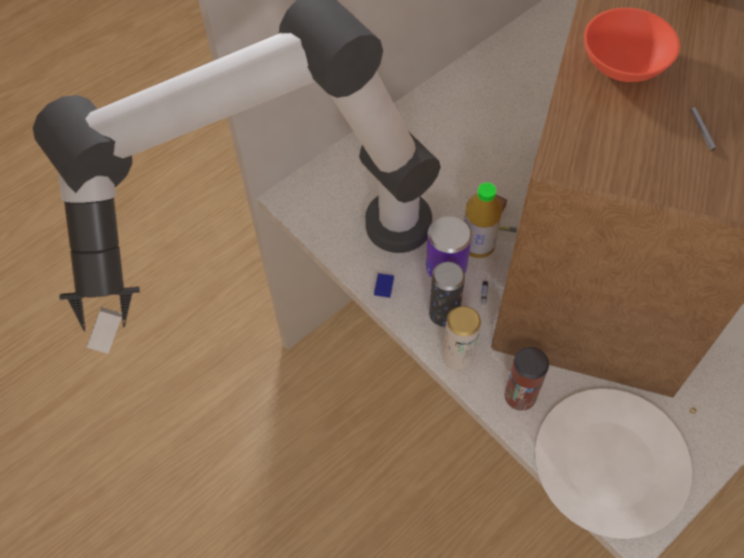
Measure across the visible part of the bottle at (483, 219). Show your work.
True size ~ 6.0 cm
Edges: (464, 217), (499, 222)
Size in the image = sqrt((499 - 464)**2 + (222 - 217)**2) = 35 px
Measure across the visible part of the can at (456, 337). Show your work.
True size ~ 5.2 cm
Edges: (444, 336), (478, 340)
Size in the image = sqrt((478 - 444)**2 + (340 - 336)**2) = 34 px
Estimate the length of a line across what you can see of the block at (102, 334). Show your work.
True size ~ 6.2 cm
Edges: (97, 350), (111, 309)
Size in the image = sqrt((111 - 97)**2 + (350 - 309)**2) = 43 px
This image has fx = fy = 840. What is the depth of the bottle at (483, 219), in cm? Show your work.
Depth = focal length * true size / size in the image = 840 * 6.0 / 35 = 144.0 cm
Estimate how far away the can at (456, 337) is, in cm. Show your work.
Depth = focal length * true size / size in the image = 840 * 5.2 / 34 = 128.5 cm
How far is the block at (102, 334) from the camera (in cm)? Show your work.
Depth = focal length * true size / size in the image = 840 * 6.2 / 43 = 121.1 cm
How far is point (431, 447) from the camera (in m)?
2.009
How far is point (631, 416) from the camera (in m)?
1.351
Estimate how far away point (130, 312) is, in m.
2.212
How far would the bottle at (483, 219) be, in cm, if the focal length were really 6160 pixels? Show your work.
Depth = focal length * true size / size in the image = 6160 * 6.0 / 35 = 1056.0 cm
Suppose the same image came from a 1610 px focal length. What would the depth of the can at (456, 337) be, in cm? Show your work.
Depth = focal length * true size / size in the image = 1610 * 5.2 / 34 = 246.2 cm
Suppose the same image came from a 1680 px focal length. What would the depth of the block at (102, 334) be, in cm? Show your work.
Depth = focal length * true size / size in the image = 1680 * 6.2 / 43 = 242.2 cm
